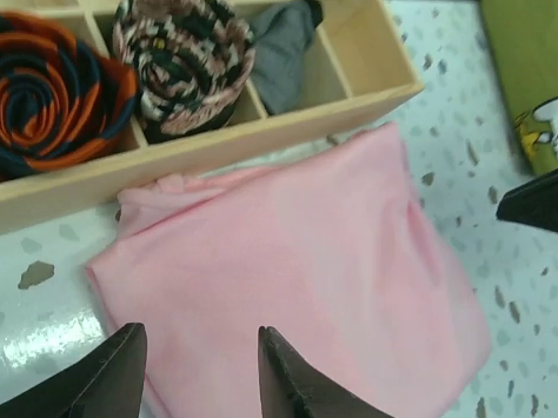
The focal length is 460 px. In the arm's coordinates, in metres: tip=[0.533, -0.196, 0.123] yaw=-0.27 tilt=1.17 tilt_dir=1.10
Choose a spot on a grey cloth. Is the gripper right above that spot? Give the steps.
Grey cloth: at (285, 26)
Where the gripper would land: (120, 358)
Offset right in the image ≈ 0.076 m
Offset up in the image ≈ 0.199 m
Image right, in the arm's axes = (cos(yaw), sin(yaw)) = (cos(-0.27), sin(-0.27)) = (0.964, -0.267)
Image up, in the arm's axes = (-sin(yaw), cos(yaw)) = (0.267, 0.964)
Move = offset right * image right + offset up * image up = 0.076 * (0.964, -0.267) + 0.199 * (0.267, 0.964) = (0.126, 0.172) m
New position = tip + move = (0.533, -0.196) + (0.126, 0.172) = (0.659, -0.024) m
Distance to move = sqrt(0.126^2 + 0.172^2) = 0.213 m
Lined up (within 0.02 m)? 0.213 >= 0.02, so no
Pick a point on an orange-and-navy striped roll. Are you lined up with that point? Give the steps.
Orange-and-navy striped roll: at (39, 103)
Where the gripper would land: (120, 358)
Offset right in the image ≈ -0.056 m
Offset up in the image ≈ 0.112 m
Image right, in the arm's axes = (cos(yaw), sin(yaw)) = (cos(-0.27), sin(-0.27)) = (0.964, -0.267)
Image up, in the arm's axes = (-sin(yaw), cos(yaw)) = (0.267, 0.964)
Move = offset right * image right + offset up * image up = -0.056 * (0.964, -0.267) + 0.112 * (0.267, 0.964) = (-0.024, 0.123) m
New position = tip + move = (0.533, -0.196) + (-0.024, 0.123) = (0.509, -0.073) m
Distance to move = sqrt((-0.024)^2 + 0.123^2) = 0.125 m
Lined up (within 0.02 m)? 0.125 >= 0.02, so no
